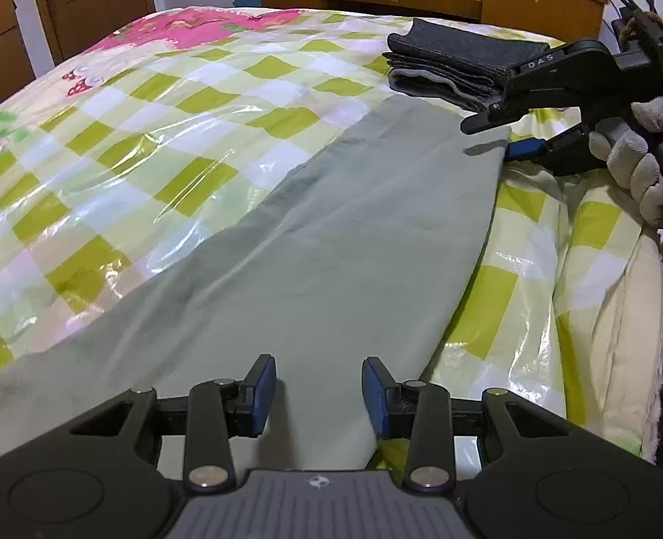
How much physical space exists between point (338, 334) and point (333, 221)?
0.291 ft

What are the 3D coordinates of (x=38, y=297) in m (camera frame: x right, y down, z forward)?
(-0.214, 0.020, 0.215)

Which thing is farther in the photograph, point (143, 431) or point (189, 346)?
point (189, 346)

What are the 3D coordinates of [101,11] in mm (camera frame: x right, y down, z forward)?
(-1699, -1954, 1946)

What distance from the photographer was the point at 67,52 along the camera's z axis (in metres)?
1.903

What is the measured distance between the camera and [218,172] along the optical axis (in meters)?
0.301

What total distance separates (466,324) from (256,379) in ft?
0.387

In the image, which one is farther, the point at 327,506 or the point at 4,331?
the point at 4,331

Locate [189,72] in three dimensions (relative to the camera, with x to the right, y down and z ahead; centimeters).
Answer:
(-19.4, -27.4, 44.5)

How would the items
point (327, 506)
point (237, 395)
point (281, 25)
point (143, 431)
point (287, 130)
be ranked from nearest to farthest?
1. point (327, 506)
2. point (143, 431)
3. point (237, 395)
4. point (287, 130)
5. point (281, 25)

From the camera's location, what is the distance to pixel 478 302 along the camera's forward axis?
196 mm

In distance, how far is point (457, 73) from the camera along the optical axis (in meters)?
0.392

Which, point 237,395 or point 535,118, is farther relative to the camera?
point 535,118

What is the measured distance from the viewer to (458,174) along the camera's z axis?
275 millimetres

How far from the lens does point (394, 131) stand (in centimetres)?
32.8

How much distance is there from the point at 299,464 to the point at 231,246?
0.149 m

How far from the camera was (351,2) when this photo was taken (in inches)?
45.76

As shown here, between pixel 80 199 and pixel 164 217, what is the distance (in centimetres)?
10.8

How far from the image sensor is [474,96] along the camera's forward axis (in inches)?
15.28

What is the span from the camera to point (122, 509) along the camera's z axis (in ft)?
0.146

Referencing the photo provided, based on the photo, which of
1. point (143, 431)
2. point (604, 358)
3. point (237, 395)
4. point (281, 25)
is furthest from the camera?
point (281, 25)

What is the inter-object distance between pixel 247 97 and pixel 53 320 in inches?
12.27

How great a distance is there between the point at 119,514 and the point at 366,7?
1.486 m
